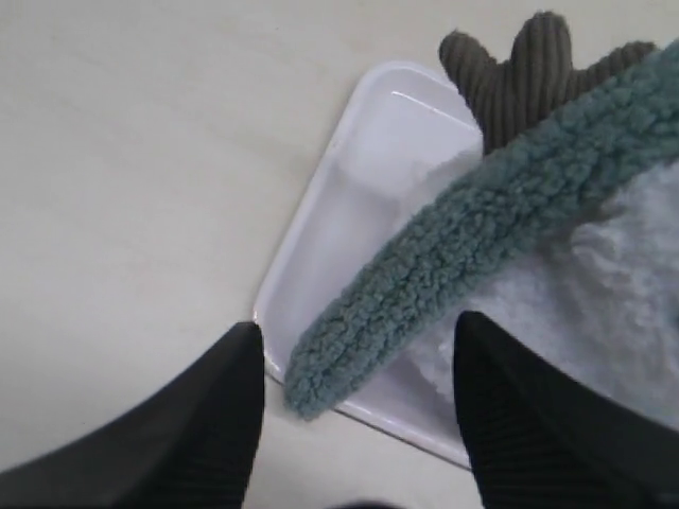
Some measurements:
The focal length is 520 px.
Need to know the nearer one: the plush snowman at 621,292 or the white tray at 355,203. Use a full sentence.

Comparing the plush snowman at 621,292 with the white tray at 355,203, the nearer to the camera is the plush snowman.

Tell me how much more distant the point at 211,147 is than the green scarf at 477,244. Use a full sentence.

The depth gap between the green scarf at 477,244 and the farther point at 211,147 is 112 millimeters.

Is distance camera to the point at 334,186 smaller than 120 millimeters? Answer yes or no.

No.

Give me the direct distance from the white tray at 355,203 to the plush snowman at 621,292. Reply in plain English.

Straight-line distance, the white tray at 355,203 to the plush snowman at 621,292: 159 millimeters.

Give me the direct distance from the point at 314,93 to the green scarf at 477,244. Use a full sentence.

The real-world distance between the point at 314,93 and the green scarf at 477,244 is approximately 172 millimeters.

